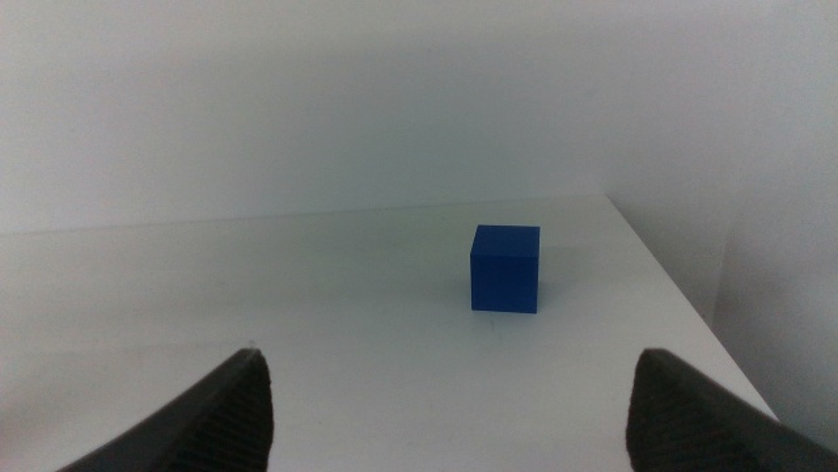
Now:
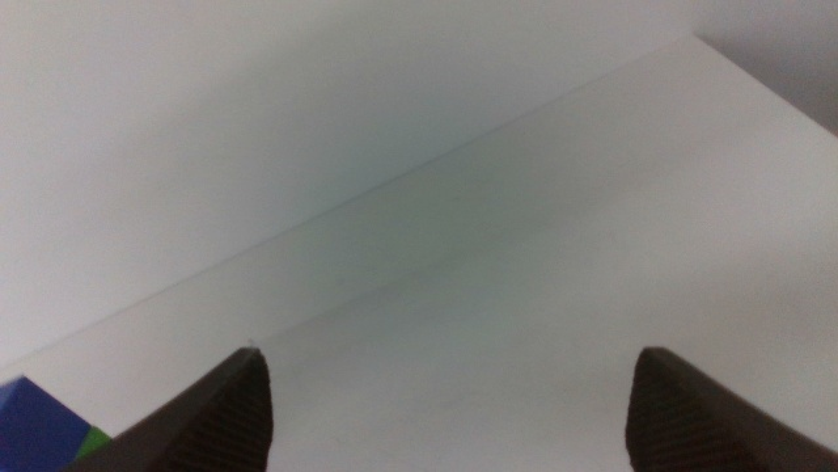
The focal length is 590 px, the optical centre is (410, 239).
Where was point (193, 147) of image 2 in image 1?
[135, 107]
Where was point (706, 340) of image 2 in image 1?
[548, 437]
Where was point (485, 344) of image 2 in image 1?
[349, 382]
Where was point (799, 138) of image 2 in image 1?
[672, 301]
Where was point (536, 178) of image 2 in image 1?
[446, 259]
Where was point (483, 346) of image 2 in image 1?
[347, 384]
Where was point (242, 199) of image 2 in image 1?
[162, 176]
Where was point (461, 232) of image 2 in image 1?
[363, 281]
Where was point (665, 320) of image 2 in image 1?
[518, 410]
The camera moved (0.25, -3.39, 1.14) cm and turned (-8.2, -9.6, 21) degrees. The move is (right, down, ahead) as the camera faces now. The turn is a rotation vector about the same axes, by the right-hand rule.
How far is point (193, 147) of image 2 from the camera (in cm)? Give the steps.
In image 1: (135, 107)
Lens distortion: small
Without the rotation = (135, 107) rotated by (8.2, 9.6, -21) degrees = (198, 117)
Shift in y = 117 − 147 = -30 px
Pixels from centre = 117 − 239 = -122 px
Depth = (focal length × move down − pixels from centre × move ahead) / shift = (590 × (-3.39) − (-122) × 1.14) / (-30) = (-2000.1 − (-139.08)) / (-30) = -1861.02 / (-30) = 62.0 cm
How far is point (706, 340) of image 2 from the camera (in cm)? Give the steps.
In image 1: (548, 437)
Lens distortion: small
Without the rotation = (548, 437) rotated by (8.2, 9.6, -21) degrees = (699, 276)
Shift in y = 276 − 340 = -64 px
Pixels from centre = 276 − 239 = 37 px
Depth = (focal length × move down − pixels from centre × move ahead) / shift = (590 × (-3.39) − 37 × 1.14) / (-64) = (-2000.1 − 42.18) / (-64) = -2042.28 / (-64) = 31.9 cm
